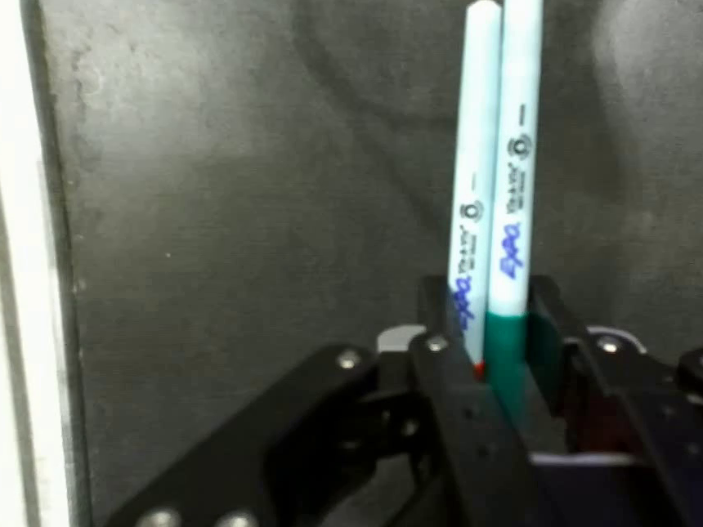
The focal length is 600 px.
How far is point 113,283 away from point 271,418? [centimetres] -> 16.6
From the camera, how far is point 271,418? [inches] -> 4.0
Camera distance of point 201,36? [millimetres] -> 217
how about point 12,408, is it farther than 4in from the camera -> Yes.
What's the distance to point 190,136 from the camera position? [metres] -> 0.228
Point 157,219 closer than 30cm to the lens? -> Yes.
